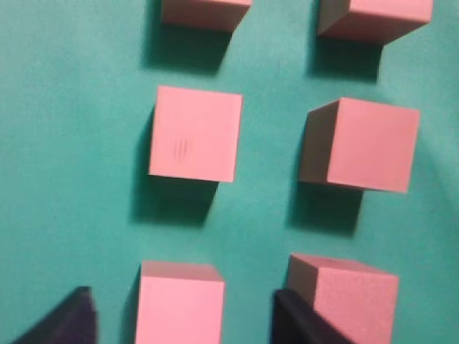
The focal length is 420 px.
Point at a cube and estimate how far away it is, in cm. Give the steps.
Pixel: (180, 315)
Opposite edges: (136, 312), (222, 318)
Span in pixels = sqrt((222 - 136)^2 + (318 - 312)^2) = 86 px
Real span ≈ 3.0 cm
Depth = focal length * real span / span in pixels = 420 * 3.0 / 86 = 14.7 cm
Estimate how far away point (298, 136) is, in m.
0.178
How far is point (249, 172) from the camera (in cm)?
17.7
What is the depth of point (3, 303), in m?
0.170
